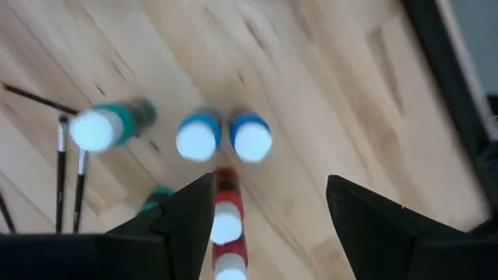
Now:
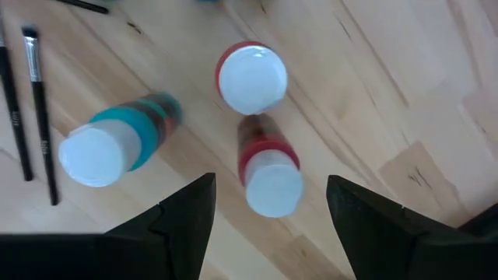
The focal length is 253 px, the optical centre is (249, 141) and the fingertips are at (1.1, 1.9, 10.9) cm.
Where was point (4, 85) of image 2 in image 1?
[57, 174]
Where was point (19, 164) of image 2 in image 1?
[53, 225]
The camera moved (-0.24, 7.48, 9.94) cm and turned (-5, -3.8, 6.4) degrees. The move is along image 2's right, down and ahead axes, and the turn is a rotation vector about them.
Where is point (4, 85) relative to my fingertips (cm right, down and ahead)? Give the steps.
Same point in image 1: (57, 174)
Lens distortion: small
Corrected for the turn = (57, 174) rotated by (5, 3.8, -6.4) degrees = (87, 170)
Parallax in y = 170 - 85 = 85 px
Pixels from centre = 170 - 141 = 29 px
Depth = (focal length · move down - pixels from centre · move ahead) / parallax = (253 · 7.48 - 29 · 9.94) / 85 = (1892.44 - 288.26) / 85 = 1604.18 / 85 = 18.9 cm
Right of the camera ≈ -18.6 cm
Down from the camera ≈ -4.2 cm
From the fingertips = (right, down, depth) - fingertips = (-18.6, -4.2, 18.9) - (1.1, 1.9, 10.9) = (-19.7, -6.1, 8.0) cm
Between the fingers? no
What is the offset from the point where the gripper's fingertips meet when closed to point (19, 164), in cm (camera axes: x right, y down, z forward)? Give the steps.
Same point in image 1: (53, 225)
Lens distortion: small
Corrected for the turn = (53, 225) rotated by (5, 3.8, -6.4) degrees = (92, 217)
Parallax in x = 92 - 19 = 73 px
Pixels from centre = 92 - 249 = -157 px
Depth = (focal length · move right - pixels from centre · move ahead) / parallax = (253 · (-0.24) - (-157) · 9.94) / 73 = (-60.72 - (-1560.58)) / 73 = 1499.86 / 73 = 20.5 cm
Right of the camera ≈ -19.0 cm
Down from the camera ≈ 1.9 cm
From the fingertips = (right, down, depth) - fingertips = (-19.0, 1.9, 20.5) - (1.1, 1.9, 10.9) = (-20.1, 0.0, 9.6) cm
Between the fingers? no
